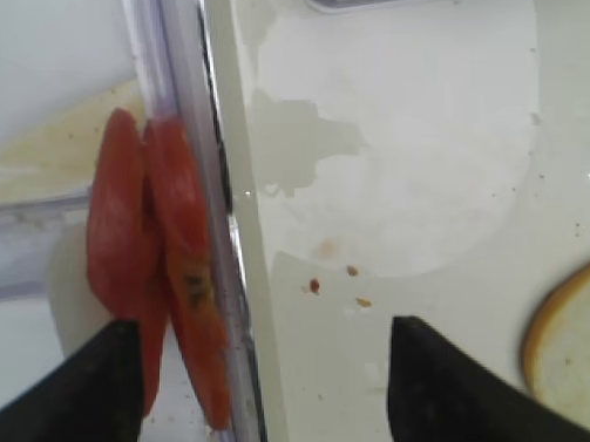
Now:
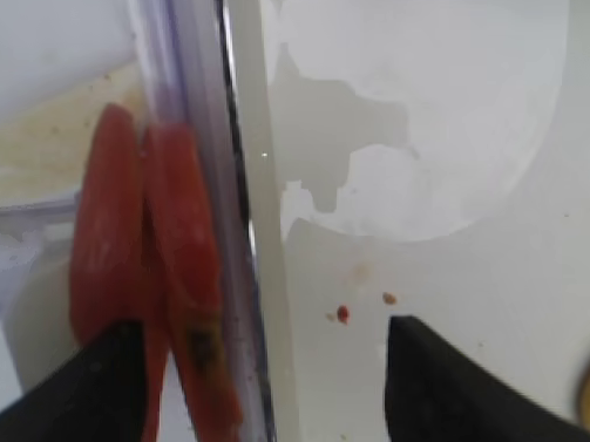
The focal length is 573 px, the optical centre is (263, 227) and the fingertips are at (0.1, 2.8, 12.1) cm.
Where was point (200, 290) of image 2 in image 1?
[193, 240]
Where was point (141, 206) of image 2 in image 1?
[142, 187]
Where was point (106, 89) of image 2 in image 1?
[112, 101]
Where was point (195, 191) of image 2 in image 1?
[188, 163]
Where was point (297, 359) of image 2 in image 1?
[277, 327]
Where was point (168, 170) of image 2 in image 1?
[165, 150]
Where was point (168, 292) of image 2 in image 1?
[165, 249]
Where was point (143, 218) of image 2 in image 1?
[143, 198]
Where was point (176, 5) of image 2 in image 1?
[168, 31]
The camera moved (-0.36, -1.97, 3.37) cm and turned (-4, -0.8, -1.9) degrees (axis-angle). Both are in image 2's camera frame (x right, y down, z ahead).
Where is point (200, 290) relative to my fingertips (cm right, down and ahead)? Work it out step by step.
Match in image 1: (193, 240)
Lens distortion: small
With the camera's turn undone = (193, 240) rotated by (4, 0.8, 1.9) degrees = (201, 198)
Parallax in y = 198 − 290 = -92 px
Pixels from centre = 198 − 227 = -29 px
Depth = (focal length × move down − pixels from centre × move ahead) / parallax = (573 × (-1.97) − (-29) × 3.37) / (-92) = (-1128.81 − (-97.73)) / (-92) = -1031.08 / (-92) = 11.2 cm
Right of the camera = (x − centre x) × depth / focal length = (200 − 263) × 11.2 / 573 = -1.2 cm
Down from the camera = (y − centre y) × depth / focal length = (290 − 227) × 11.2 / 573 = 1.2 cm
Offset = (right, down, depth) − fingertips = (-1.2, 1.2, 11.2) − (0.1, 2.8, 12.1) = (-1.3, -1.6, -0.9) cm
Between the fingers? maybe
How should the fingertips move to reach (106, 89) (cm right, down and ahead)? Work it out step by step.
Match in image 1: (112, 101)
Lens distortion: small
With the camera's turn undone = (112, 101) rotated by (4, 0.8, 1.9) degrees = (123, 54)
Parallax in y = 54 − 89 = -35 px
Pixels from centre = 54 − 227 = -173 px
Depth = (focal length × move down − pixels from centre × move ahead) / parallax = (573 × (-1.97) − (-173) × 3.37) / (-35) = (-1128.81 − (-583.01)) / (-35) = -545.8 / (-35) = 15.6 cm
Right of the camera = (x − centre x) × depth / focal length = (106 − 263) × 15.6 / 573 = -4.3 cm
Down from the camera = (y − centre y) × depth / focal length = (89 − 227) × 15.6 / 573 = -3.8 cm
Offset = (right, down, depth) − fingertips = (-4.3, -3.8, 15.6) − (0.1, 2.8, 12.1) = (-4.4, -6.6, 3.5) cm
Between the fingers? no
